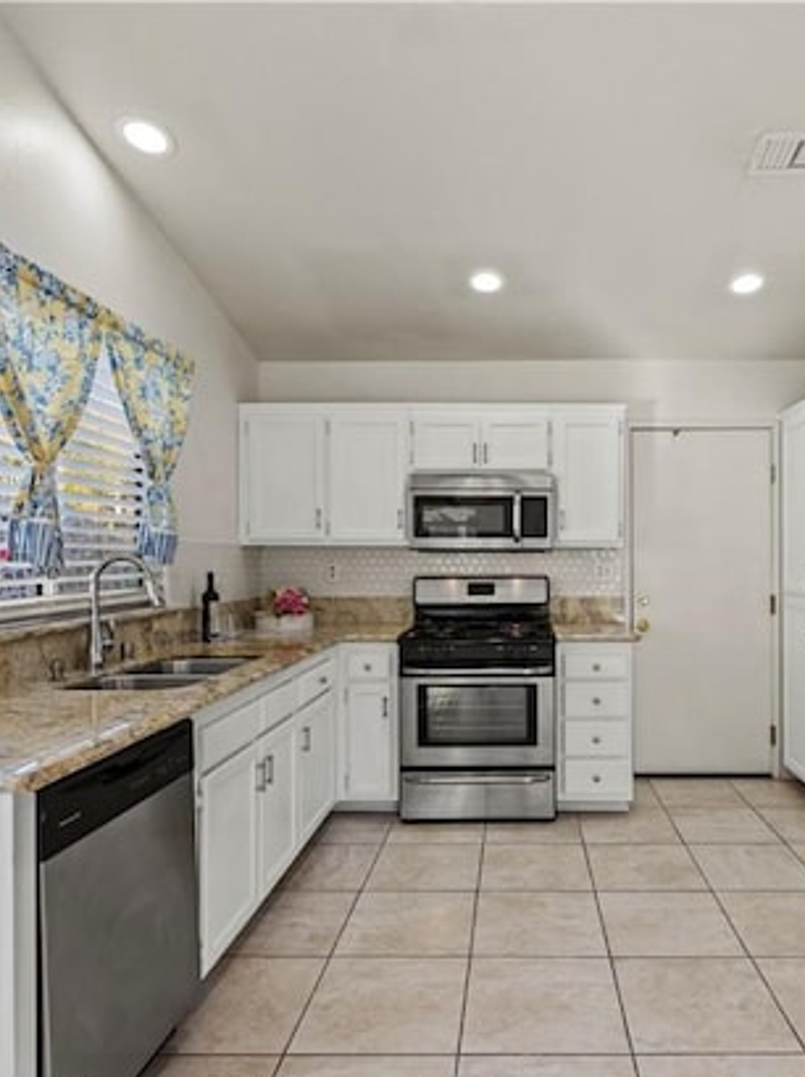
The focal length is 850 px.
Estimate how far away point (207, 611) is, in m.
3.91
